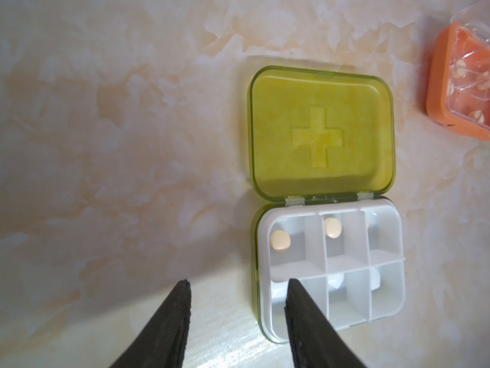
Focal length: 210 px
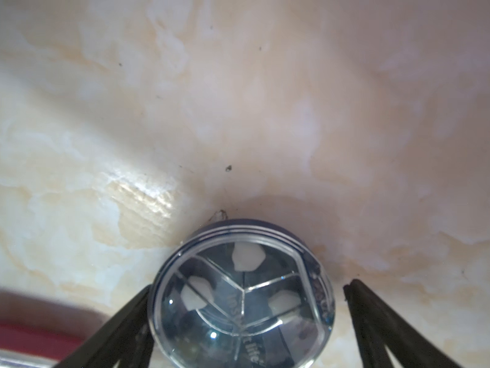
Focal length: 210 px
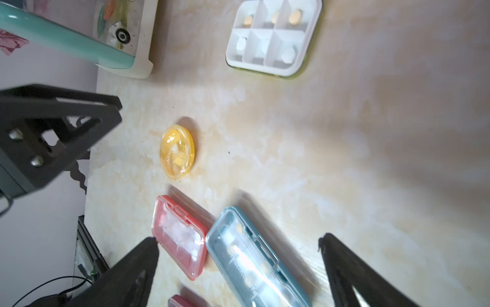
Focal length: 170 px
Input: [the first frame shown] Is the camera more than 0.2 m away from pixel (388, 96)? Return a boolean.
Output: False
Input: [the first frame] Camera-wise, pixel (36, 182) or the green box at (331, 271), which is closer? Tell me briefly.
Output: Pixel (36, 182) is in front.
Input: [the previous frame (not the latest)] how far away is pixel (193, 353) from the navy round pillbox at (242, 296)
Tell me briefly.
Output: Best guess: 0.030 m.
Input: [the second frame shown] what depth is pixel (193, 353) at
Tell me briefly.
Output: 0.091 m.
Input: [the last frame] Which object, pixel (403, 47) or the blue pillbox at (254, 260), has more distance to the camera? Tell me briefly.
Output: It's the blue pillbox at (254, 260).
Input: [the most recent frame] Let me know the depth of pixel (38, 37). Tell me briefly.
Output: Pixel (38, 37) sits about 0.229 m away.
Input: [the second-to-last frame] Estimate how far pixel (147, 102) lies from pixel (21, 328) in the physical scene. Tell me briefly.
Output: 0.118 m
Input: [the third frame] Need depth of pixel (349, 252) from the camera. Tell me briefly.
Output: About 0.079 m.
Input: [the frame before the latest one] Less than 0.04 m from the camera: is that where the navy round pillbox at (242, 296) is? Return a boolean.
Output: False
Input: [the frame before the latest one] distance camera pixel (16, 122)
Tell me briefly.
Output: About 0.088 m from the camera.
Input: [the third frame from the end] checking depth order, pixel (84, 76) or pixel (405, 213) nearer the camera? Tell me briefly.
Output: Pixel (84, 76) is the nearer one.
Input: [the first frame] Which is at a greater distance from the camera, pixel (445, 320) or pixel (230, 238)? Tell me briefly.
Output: That would be pixel (445, 320).
